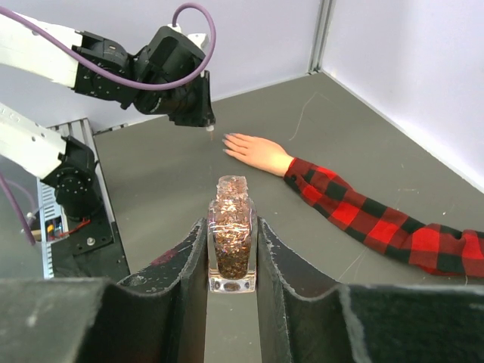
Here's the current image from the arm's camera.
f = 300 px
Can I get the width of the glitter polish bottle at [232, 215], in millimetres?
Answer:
19 millimetres.
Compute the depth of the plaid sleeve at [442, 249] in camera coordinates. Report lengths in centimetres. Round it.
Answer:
46 centimetres.
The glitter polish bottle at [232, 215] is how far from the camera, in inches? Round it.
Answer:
5 inches.
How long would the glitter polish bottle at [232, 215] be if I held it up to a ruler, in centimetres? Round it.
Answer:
5 centimetres.
